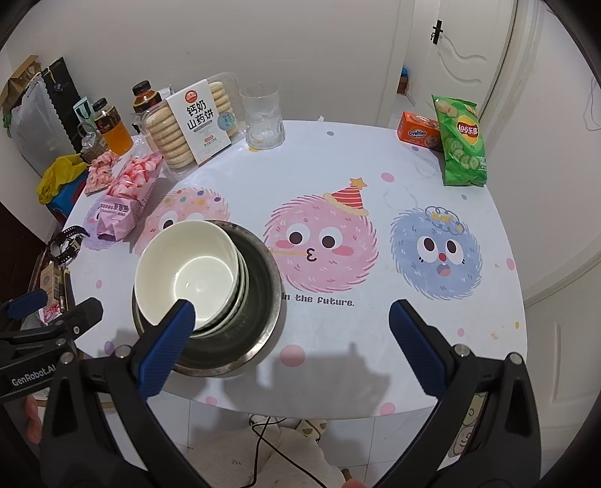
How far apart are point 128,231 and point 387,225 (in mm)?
408

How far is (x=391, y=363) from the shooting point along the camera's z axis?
0.761 ft

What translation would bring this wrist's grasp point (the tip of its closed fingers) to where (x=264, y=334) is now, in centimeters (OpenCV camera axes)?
(-2.6, 5.9, 8.0)

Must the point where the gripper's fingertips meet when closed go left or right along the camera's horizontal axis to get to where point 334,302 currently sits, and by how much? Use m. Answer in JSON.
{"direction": "right", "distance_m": 0.054}

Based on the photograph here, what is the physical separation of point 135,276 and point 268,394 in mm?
195

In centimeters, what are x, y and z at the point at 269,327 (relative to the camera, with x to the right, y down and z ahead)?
(-2.1, 8.9, 21.2)

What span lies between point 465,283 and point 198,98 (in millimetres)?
540

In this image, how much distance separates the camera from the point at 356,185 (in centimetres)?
37.2

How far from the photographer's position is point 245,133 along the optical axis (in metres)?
0.446

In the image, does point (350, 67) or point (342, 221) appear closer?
point (342, 221)

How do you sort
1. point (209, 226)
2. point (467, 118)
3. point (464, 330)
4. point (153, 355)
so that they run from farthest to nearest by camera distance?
point (467, 118) → point (464, 330) → point (209, 226) → point (153, 355)

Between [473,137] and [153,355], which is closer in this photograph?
[153,355]

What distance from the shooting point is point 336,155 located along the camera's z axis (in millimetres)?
410

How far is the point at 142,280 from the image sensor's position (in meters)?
0.198

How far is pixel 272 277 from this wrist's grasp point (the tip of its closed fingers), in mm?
111

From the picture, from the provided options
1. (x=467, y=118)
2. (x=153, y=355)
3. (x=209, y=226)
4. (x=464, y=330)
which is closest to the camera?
(x=153, y=355)

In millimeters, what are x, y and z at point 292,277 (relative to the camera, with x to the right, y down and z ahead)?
(2, 53, 295)

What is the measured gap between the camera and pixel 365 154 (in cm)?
41.1

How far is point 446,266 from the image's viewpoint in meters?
0.291

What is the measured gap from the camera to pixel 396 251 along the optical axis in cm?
30.7

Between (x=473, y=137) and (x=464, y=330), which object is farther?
(x=473, y=137)

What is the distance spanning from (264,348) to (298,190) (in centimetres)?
24.3

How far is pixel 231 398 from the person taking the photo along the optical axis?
217 mm

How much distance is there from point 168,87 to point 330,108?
79.8 centimetres

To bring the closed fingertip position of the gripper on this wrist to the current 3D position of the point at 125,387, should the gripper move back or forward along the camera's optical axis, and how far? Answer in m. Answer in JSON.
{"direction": "back", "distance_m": 0.083}

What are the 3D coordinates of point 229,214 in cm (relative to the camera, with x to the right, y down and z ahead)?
(-9.4, -3.3, 34.8)

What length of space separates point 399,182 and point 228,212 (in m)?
0.299
